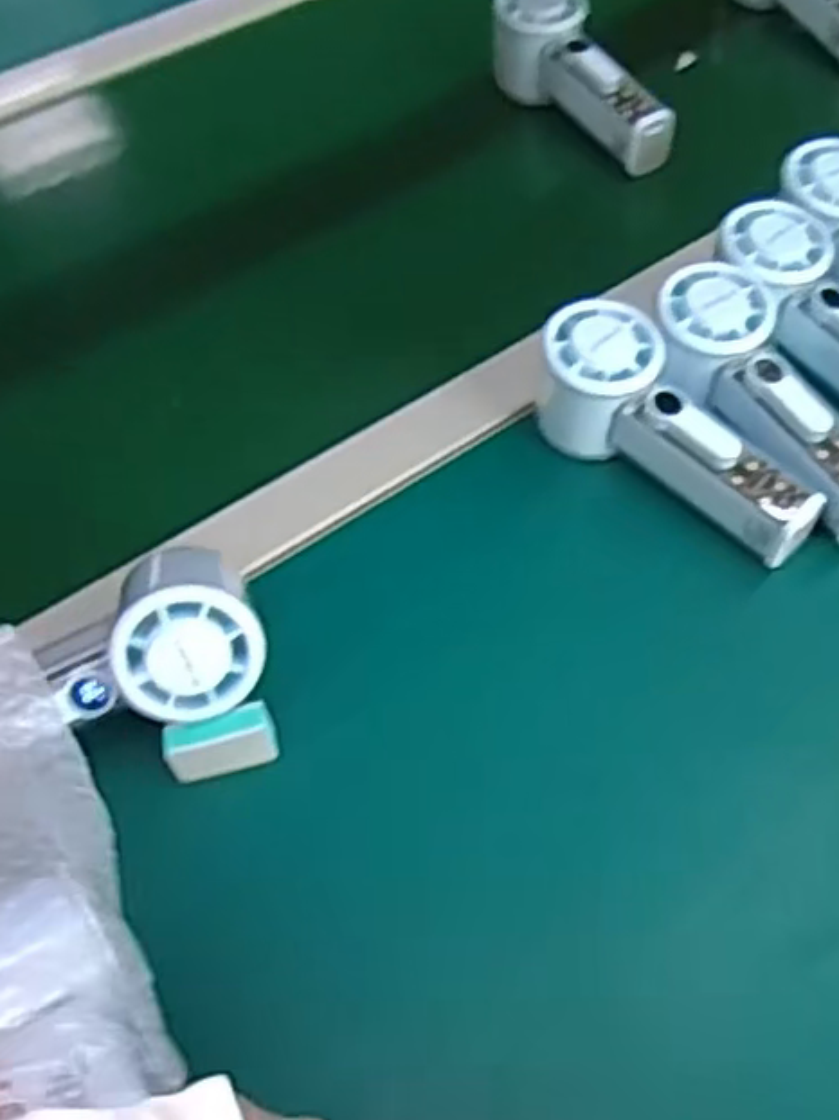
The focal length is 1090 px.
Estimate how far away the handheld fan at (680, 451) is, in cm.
52.9
